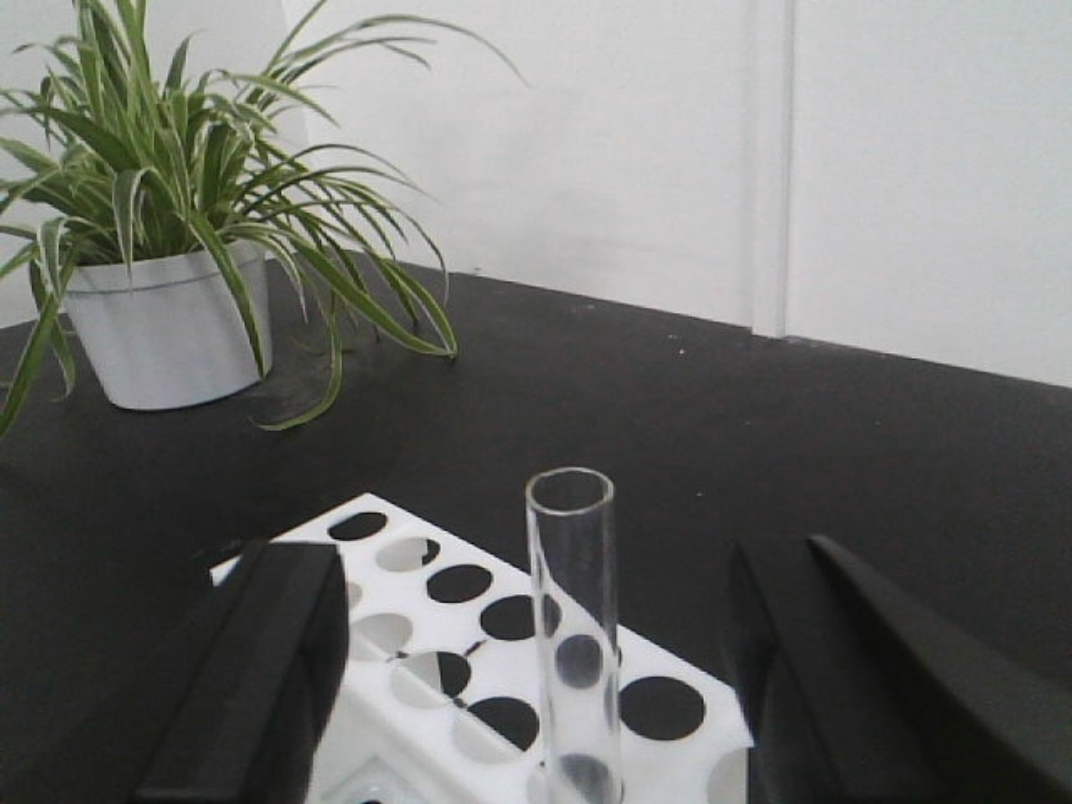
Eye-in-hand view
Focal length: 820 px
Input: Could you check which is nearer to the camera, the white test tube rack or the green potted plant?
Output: The white test tube rack.
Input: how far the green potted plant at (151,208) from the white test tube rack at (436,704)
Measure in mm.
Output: About 507 mm.
